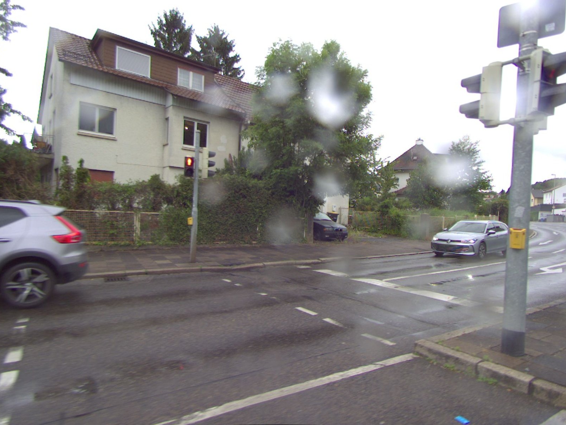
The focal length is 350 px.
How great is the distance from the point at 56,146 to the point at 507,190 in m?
17.5

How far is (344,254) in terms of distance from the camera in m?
12.3

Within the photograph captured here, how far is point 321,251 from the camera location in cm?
1232

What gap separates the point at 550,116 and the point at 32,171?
12830mm

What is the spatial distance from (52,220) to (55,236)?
11.1 inches

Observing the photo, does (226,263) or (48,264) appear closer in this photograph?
(48,264)

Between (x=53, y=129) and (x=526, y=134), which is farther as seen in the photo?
(x=53, y=129)

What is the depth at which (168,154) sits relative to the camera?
681 inches

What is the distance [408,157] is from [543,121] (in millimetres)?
44107

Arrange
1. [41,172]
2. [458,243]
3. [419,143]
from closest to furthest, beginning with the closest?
1. [458,243]
2. [41,172]
3. [419,143]

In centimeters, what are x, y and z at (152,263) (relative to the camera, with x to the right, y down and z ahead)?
(-338, 127, 894)

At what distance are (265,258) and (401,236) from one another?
11886mm

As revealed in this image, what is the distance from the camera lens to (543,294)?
6953mm

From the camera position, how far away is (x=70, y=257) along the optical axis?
5646 mm

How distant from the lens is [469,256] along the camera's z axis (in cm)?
1366

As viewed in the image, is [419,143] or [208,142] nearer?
[208,142]

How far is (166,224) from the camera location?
12174mm

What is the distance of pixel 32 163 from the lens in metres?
10.7

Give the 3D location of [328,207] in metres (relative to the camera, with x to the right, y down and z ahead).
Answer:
(3.16, -0.35, 24.33)

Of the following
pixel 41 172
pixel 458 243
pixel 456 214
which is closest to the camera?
pixel 458 243

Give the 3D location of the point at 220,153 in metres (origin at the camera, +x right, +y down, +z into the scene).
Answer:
(-3.48, -3.13, 19.20)

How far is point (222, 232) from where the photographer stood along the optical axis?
43.6 ft

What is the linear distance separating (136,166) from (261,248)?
8.65 meters
